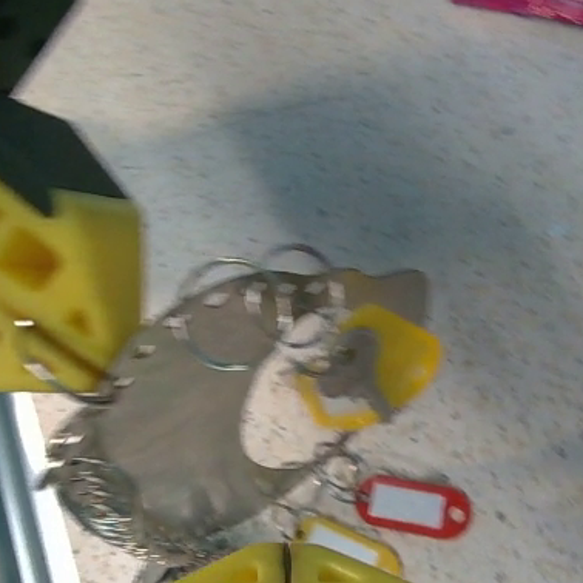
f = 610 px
Suppose the red key tag at pixel (x=407, y=506) stays put and the gripper edges left from the camera's view. Does the gap between them shrink? Answer in JSON.
Answer: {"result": "no"}
Sweeping sideways from the photo's centre, which direction gets you to the red key tag at pixel (x=407, y=506) before you hit the edge, left or right? Answer in JSON.
Answer: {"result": "right"}
